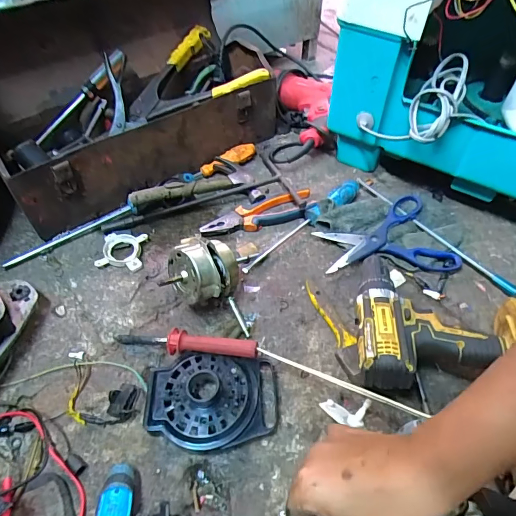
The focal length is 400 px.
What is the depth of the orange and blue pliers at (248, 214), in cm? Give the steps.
Opposite edges: (200, 228), (307, 198)
Actual span across the line of sight: about 17.7 cm
Apparent span = sqrt((307 - 200)^2 + (228 - 198)^2) = 111 px
Depth = focal length * actual span / apparent span = 400 * 17.7 / 111 = 63.8 cm
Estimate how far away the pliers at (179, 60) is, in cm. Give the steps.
Opposite edges: (108, 131), (272, 75)
Actual span across the line of sight: about 29.2 cm
Apparent span = sqrt((272 - 108)^2 + (131 - 75)^2) = 173 px
Depth = focal length * actual span / apparent span = 400 * 29.2 / 173 = 67.5 cm
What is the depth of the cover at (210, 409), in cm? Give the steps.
Opposite edges: (145, 402), (279, 402)
Actual span across the line of sight: about 14.9 cm
Apparent span = 279 - 145 = 134 px
Depth = focal length * actual span / apparent span = 400 * 14.9 / 134 = 44.5 cm
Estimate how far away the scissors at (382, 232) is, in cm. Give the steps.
Opposite edges: (327, 269), (460, 268)
Actual span across the line of sight: about 19.8 cm
Apparent span = sqrt((460 - 327)^2 + (269 - 268)^2) = 133 px
Depth = focal length * actual span / apparent span = 400 * 19.8 / 133 = 59.5 cm
